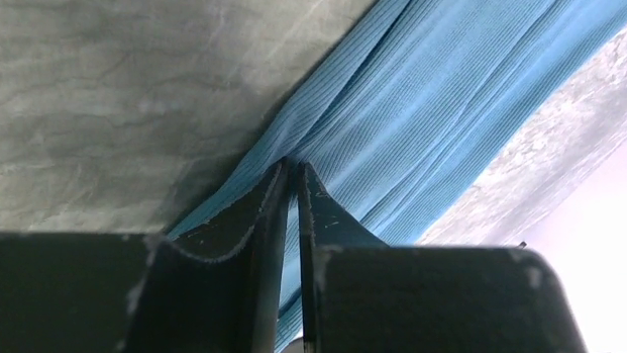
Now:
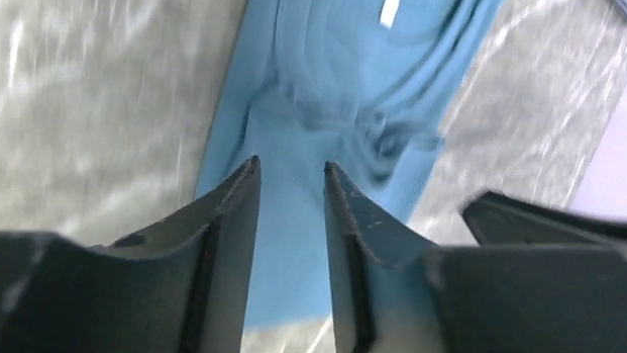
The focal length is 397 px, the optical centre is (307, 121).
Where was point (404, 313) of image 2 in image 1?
on the gripper
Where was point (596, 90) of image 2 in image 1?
out of view
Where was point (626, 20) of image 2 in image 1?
out of view
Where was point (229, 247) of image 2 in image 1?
on the gripper
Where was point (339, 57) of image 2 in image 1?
out of view
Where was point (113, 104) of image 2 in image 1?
out of view
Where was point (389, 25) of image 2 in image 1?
out of view
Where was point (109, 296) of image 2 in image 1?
on the gripper
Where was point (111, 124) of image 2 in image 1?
out of view
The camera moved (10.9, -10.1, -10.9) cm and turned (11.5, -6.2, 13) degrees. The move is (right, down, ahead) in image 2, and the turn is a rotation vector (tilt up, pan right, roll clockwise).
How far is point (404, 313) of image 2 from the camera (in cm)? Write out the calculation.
In image 1: it moves with the camera, so can't triangulate
Depth by eye: about 3.9 cm
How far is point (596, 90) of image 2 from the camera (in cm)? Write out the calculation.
In image 1: out of view, so can't triangulate
Depth by eye: about 50.7 cm
